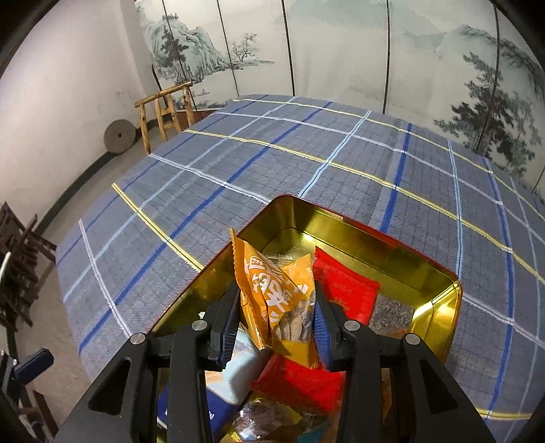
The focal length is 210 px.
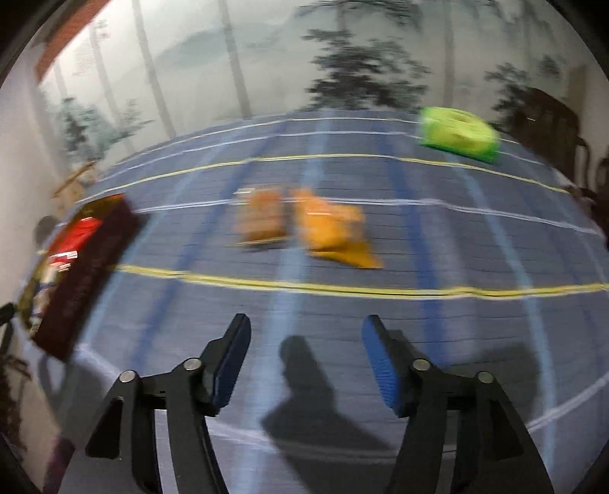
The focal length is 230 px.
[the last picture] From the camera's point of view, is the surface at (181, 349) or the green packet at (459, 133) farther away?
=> green packet at (459, 133)
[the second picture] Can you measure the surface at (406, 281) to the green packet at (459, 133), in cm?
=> 29.1
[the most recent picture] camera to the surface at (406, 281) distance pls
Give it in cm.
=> 16.3
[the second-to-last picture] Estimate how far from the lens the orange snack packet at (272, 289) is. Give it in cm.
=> 9.6
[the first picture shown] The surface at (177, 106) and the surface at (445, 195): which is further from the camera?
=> surface at (177, 106)
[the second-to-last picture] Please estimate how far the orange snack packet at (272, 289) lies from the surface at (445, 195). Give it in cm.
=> 29.0
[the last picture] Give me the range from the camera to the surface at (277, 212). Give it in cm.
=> 20.7
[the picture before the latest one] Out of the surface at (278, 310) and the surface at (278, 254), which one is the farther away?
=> surface at (278, 254)
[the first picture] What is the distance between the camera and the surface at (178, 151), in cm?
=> 37.8
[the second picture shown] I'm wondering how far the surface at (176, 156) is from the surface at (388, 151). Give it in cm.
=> 44.6
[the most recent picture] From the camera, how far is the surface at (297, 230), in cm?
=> 21.4
